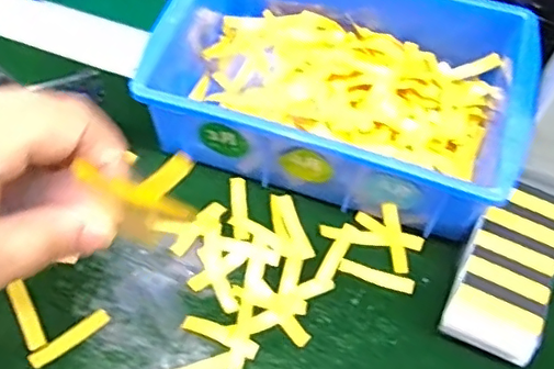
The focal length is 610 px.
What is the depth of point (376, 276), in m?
0.323
